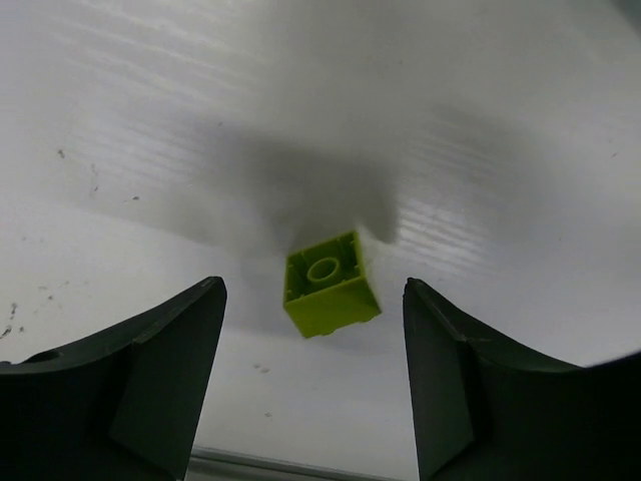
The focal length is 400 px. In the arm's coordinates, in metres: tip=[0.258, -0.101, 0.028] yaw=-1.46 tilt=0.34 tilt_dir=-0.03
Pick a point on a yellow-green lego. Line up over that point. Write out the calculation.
Yellow-green lego: pixel (328, 291)
Where the gripper would land: (304, 288)
Offset right in the picture ~ 0.009 m
Offset up in the picture ~ 0.007 m
Picture right, in the arm's axes = (cos(yaw), sin(yaw)) = (cos(-1.46), sin(-1.46)) = (0.111, -0.994)
Picture up, in the arm's axes = (-sin(yaw), cos(yaw)) = (0.994, 0.111)
Move = offset right * picture right + offset up * picture up = 0.009 * (0.111, -0.994) + 0.007 * (0.994, 0.111) = (0.008, -0.008) m
New position = tip + move = (0.258, -0.101) + (0.008, -0.008) = (0.266, -0.109) m
Distance to move = sqrt(0.008**2 + (-0.008)**2) = 0.011 m
Lined up already (within 0.02 m)? 0.011 < 0.02, so yes
